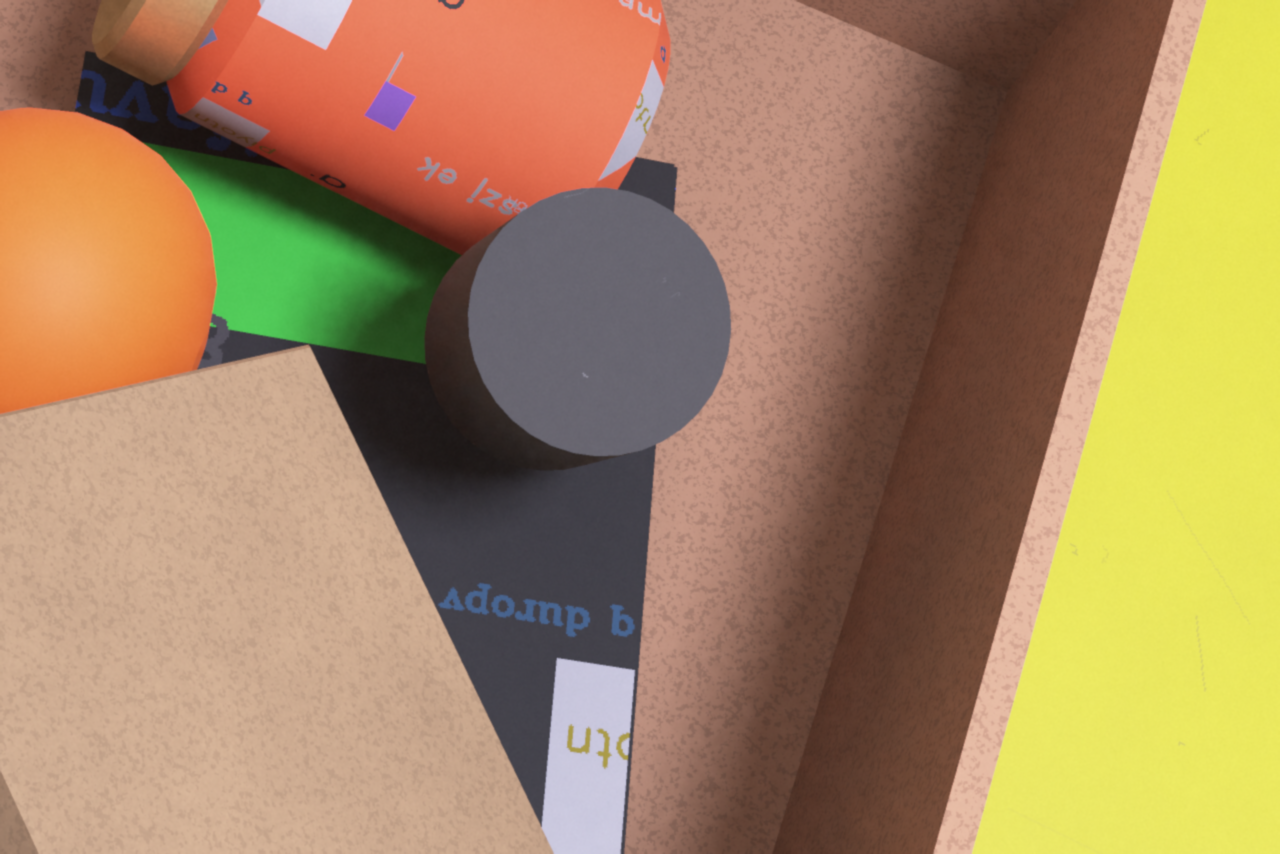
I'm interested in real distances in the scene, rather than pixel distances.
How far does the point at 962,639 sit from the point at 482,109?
134 mm

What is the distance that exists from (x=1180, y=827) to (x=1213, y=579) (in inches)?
2.24

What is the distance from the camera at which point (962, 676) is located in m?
0.486

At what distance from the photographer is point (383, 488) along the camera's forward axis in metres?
0.572

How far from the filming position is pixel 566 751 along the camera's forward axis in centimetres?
56.1

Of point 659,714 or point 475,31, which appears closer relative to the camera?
point 475,31

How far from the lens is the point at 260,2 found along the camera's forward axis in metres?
0.525

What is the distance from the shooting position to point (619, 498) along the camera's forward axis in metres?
0.584

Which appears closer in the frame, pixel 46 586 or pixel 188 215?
pixel 46 586

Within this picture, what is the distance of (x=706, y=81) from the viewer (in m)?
0.642

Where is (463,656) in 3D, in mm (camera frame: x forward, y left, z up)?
(563, 34, -44)

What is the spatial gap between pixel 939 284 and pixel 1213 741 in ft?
0.375

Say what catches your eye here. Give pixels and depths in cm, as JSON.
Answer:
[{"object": "cylinder", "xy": [578, 331], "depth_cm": 50.7}]

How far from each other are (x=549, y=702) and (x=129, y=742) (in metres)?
0.141

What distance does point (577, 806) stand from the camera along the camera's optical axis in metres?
0.558

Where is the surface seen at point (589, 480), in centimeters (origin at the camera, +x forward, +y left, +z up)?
(58.4, 1.0, -1.1)

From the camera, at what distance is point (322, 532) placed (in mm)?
487
